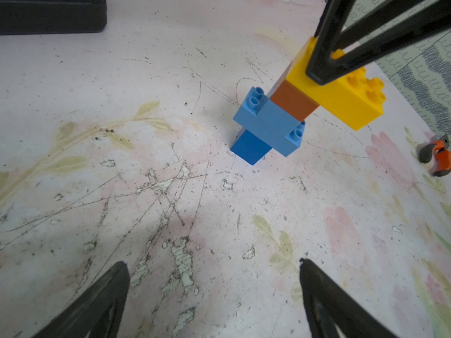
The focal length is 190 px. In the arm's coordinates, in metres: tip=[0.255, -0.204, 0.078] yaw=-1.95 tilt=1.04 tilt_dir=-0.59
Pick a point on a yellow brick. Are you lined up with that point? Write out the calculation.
Yellow brick: at (336, 96)
Where the gripper would land if lowered vertically: (186, 275)
Gap right in the picture ≈ 0.072 m
Gap up in the picture ≈ 0.097 m
Picture right, in the arm's axes = (cos(yaw), sin(yaw)) = (cos(-1.95), sin(-1.95)) = (-0.370, -0.929)
Picture up, in the arm's axes = (-sin(yaw), cos(yaw)) = (0.929, -0.370)
Move = gap right × picture right + gap up × picture up = 0.072 × (-0.370, -0.929) + 0.097 × (0.929, -0.370) = (0.063, -0.103) m
Target = tip + move = (0.255, -0.204) + (0.063, -0.103) = (0.318, -0.307) m
Distance to move = √(0.063² + (-0.103)²) = 0.121 m
Lined up (within 0.02 m)? 0.121 ≥ 0.02, so no
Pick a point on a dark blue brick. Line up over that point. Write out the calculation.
Dark blue brick: at (250, 148)
Where the gripper would land if lowered vertically: (186, 275)
Gap right in the picture ≈ 0.055 m
Gap up in the picture ≈ 0.110 m
Picture right, in the arm's axes = (cos(yaw), sin(yaw)) = (cos(-1.95), sin(-1.95)) = (-0.370, -0.929)
Picture up, in the arm's axes = (-sin(yaw), cos(yaw)) = (0.929, -0.370)
Move = gap right × picture right + gap up × picture up = 0.055 × (-0.370, -0.929) + 0.110 × (0.929, -0.370) = (0.082, -0.092) m
Target = tip + move = (0.255, -0.204) + (0.082, -0.092) = (0.337, -0.296) m
Distance to move = √(0.082² + (-0.092)²) = 0.123 m
Lined up before moving (within 0.02 m)? 0.123 ≥ 0.02, so no
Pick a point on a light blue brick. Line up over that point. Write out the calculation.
Light blue brick: at (269, 122)
Where the gripper would land if lowered vertically: (186, 275)
Gap right in the picture ≈ 0.050 m
Gap up in the picture ≈ 0.106 m
Picture right, in the arm's axes = (cos(yaw), sin(yaw)) = (cos(-1.95), sin(-1.95)) = (-0.370, -0.929)
Picture up, in the arm's axes = (-sin(yaw), cos(yaw)) = (0.929, -0.370)
Move = gap right × picture right + gap up × picture up = 0.050 × (-0.370, -0.929) + 0.106 × (0.929, -0.370) = (0.080, -0.086) m
Target = tip + move = (0.255, -0.204) + (0.080, -0.086) = (0.335, -0.290) m
Distance to move = √(0.080² + (-0.086)²) = 0.117 m
Lined up before moving (within 0.02 m)? 0.117 ≥ 0.02, so no
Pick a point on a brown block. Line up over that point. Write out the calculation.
Brown block: at (292, 100)
Where the gripper would land if lowered vertically: (186, 275)
Gap right in the picture ≈ 0.055 m
Gap up in the picture ≈ 0.106 m
Picture right, in the arm's axes = (cos(yaw), sin(yaw)) = (cos(-1.95), sin(-1.95)) = (-0.370, -0.929)
Picture up, in the arm's axes = (-sin(yaw), cos(yaw)) = (0.929, -0.370)
Move = gap right × picture right + gap up × picture up = 0.055 × (-0.370, -0.929) + 0.106 × (0.929, -0.370) = (0.078, -0.090) m
Target = tip + move = (0.255, -0.204) + (0.078, -0.090) = (0.333, -0.294) m
Distance to move = √(0.078² + (-0.090)²) = 0.119 m
Lined up before moving (within 0.02 m)? 0.119 ≥ 0.02, so no
